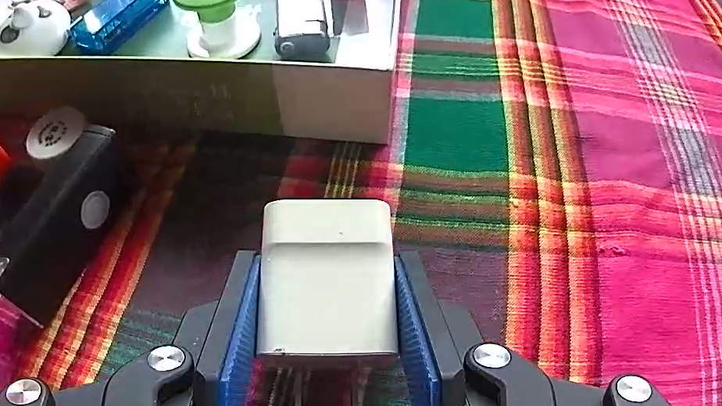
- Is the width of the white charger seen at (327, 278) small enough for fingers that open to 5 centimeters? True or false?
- true
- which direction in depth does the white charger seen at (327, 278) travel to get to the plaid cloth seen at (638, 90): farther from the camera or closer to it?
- farther
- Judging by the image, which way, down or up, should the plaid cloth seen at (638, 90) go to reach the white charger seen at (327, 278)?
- down
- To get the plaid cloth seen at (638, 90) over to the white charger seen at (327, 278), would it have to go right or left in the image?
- left
